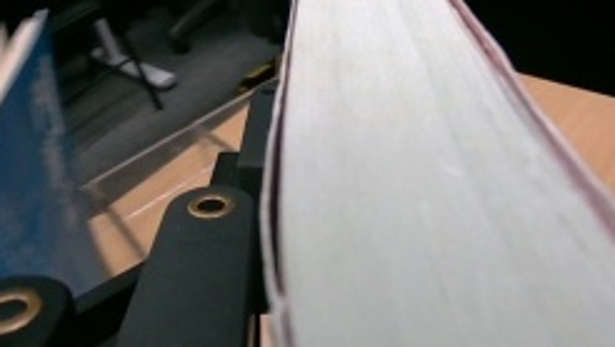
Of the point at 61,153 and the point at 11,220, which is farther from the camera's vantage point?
the point at 61,153

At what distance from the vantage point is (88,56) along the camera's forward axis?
205.3cm

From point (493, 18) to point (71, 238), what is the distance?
118.4 cm

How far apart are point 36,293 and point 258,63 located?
77.41 inches

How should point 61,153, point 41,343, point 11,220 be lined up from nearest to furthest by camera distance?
point 41,343 < point 11,220 < point 61,153

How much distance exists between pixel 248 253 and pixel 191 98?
1872 millimetres

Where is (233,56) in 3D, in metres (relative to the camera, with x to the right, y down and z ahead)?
(-0.279, -0.447, 2.037)

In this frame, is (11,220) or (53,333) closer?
(53,333)

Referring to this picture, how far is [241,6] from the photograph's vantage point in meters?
2.147

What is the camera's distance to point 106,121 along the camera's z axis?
6.083 feet

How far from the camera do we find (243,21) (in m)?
2.227

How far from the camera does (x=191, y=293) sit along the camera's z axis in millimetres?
60

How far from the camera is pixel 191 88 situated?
1.921 metres

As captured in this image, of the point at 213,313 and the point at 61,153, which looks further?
the point at 61,153

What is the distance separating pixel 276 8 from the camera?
1573 millimetres

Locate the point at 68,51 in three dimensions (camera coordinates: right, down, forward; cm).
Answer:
(-93.9, -48.3, 211.1)

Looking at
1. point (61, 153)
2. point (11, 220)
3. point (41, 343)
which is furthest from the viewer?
point (61, 153)

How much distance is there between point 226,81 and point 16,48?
1.720 metres

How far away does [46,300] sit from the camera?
62 millimetres

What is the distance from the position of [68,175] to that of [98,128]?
1636 millimetres

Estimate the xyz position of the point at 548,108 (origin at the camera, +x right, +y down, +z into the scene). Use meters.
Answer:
(0.234, -0.063, 0.519)

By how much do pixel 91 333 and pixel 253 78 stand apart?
1817 mm

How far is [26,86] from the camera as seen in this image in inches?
9.13
